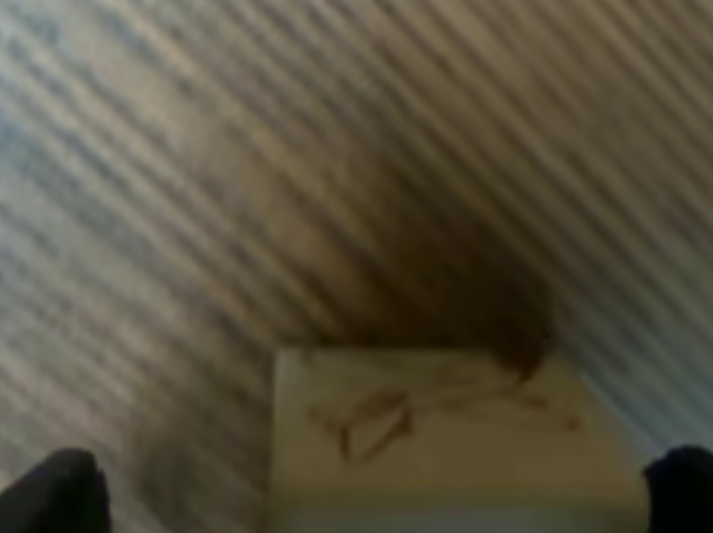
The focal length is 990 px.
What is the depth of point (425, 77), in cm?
10.1
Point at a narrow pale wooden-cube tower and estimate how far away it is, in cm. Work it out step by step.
Location: (458, 482)
Edge pixels: (275, 523), (647, 523)
Span in the image = 647 - 275 = 372 px
Actual span ≈ 3.0 cm
Depth = focal length * actual span / span in the image = 990 * 3.0 / 372 = 8.0 cm
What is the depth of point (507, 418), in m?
0.09
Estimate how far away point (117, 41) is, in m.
0.10
